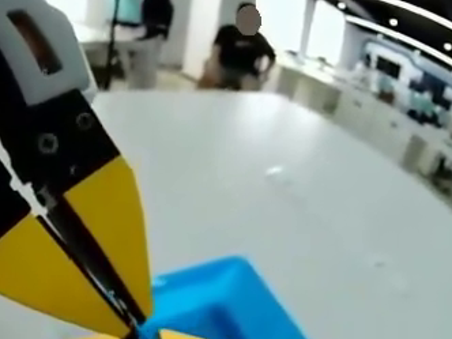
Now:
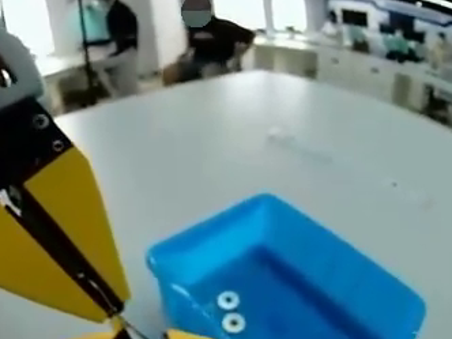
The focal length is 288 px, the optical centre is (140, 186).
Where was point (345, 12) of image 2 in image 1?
[380, 59]
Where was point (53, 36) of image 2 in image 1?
[87, 5]
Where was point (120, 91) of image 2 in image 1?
[137, 77]
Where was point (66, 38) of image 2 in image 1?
[97, 11]
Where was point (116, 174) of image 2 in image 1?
hidden
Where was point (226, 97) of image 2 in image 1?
[239, 117]
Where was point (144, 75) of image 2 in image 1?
[165, 66]
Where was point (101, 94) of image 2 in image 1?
[117, 74]
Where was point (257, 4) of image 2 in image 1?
[297, 27]
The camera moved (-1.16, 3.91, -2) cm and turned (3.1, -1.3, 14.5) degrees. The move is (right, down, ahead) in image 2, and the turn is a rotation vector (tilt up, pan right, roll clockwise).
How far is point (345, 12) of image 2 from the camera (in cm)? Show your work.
Match in image 1: (380, 59)
Lens distortion: too large to triangulate
Depth ≈ 297.6 cm
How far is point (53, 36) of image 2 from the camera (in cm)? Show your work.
Match in image 1: (87, 5)
Lens distortion: too large to triangulate
Depth ≈ 316.0 cm
